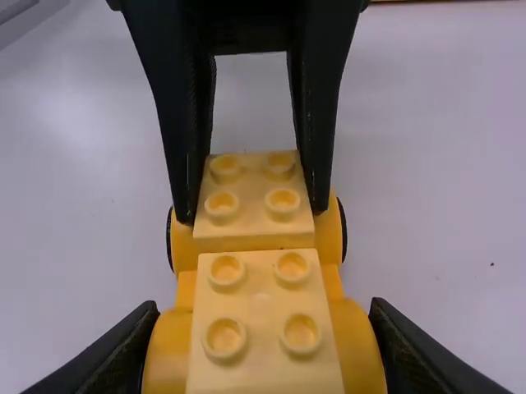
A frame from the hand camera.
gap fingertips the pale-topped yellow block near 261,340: 2.6 centimeters
